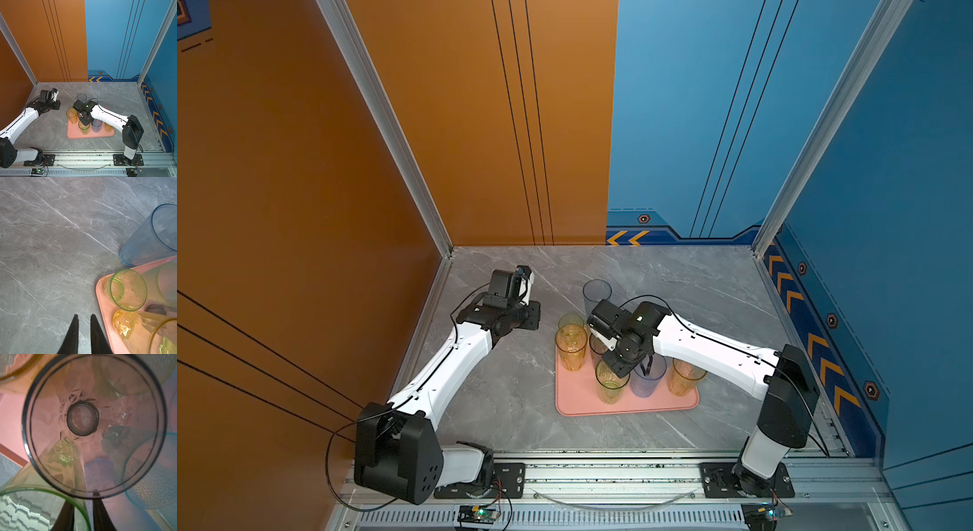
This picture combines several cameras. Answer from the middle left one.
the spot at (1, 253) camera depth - 9.8 inches
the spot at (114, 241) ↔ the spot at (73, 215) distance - 5.8 inches
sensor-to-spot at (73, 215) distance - 11.8 inches
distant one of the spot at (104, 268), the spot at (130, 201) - The spot at (130, 201)
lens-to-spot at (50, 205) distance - 11.7 inches
